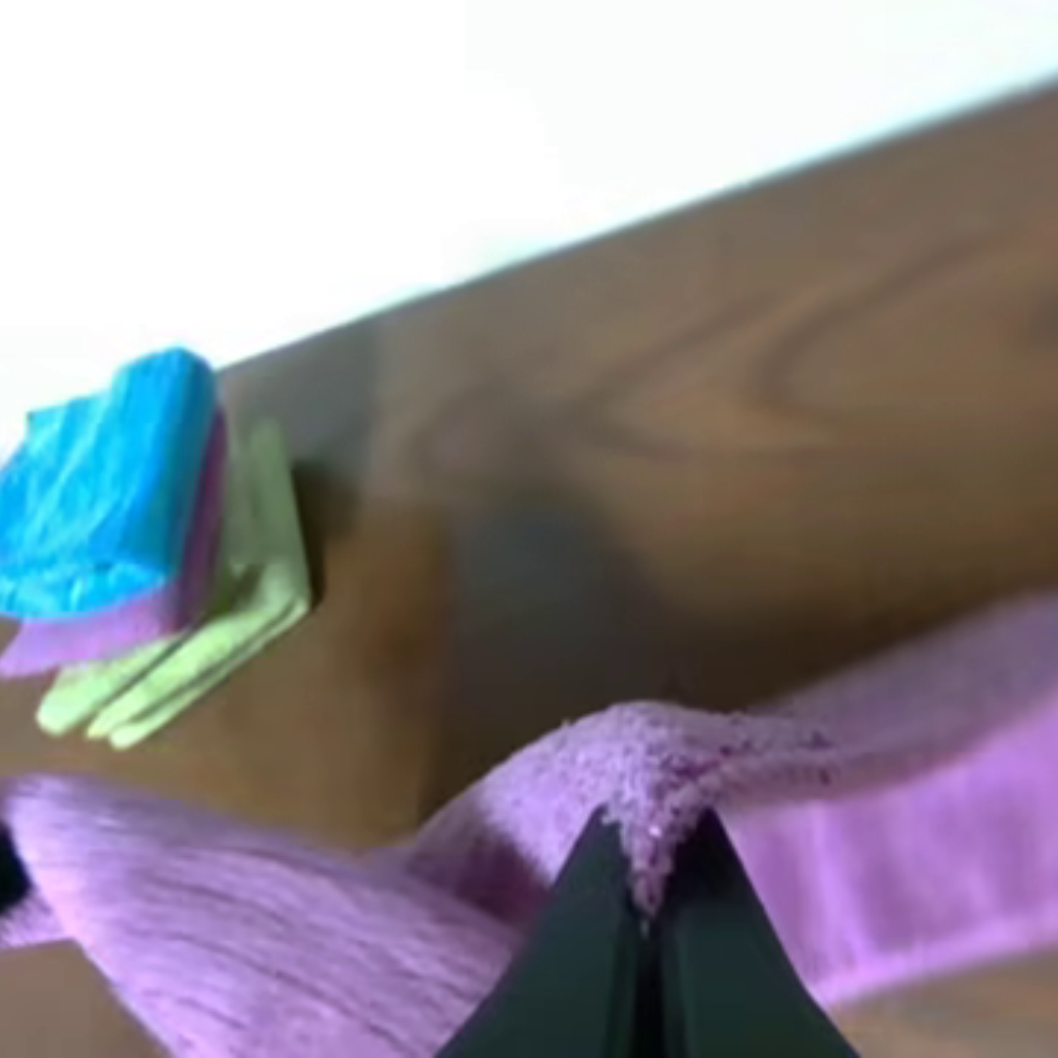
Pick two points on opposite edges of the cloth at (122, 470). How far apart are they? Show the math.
Actual size ≈ 15.8 cm
Endpoints: (4, 612), (208, 369)
Size in pixels = √((208 - 4)² + (612 - 369)²) = 317 px
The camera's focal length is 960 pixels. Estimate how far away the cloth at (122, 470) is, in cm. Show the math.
Distance = focal length × actual size / size in pixels = 960 × 15.8 / 317 = 47.8 cm
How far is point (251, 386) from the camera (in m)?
0.637
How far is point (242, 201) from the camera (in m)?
0.528
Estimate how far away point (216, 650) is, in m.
0.484
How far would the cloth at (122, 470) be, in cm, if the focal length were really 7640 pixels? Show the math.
Distance = focal length × actual size / size in pixels = 7640 × 15.8 / 317 = 380.8 cm
